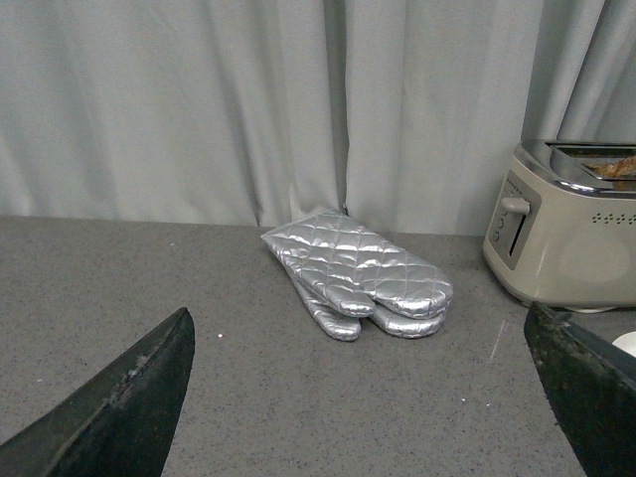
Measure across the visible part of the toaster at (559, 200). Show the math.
Actual size ~ 22.6 cm
Opposite edges: (559, 141), (559, 305)
Size in pixels = 305 - 141 = 164 px
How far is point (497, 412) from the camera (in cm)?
39.6
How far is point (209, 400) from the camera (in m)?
0.399
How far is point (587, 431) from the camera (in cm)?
7.9
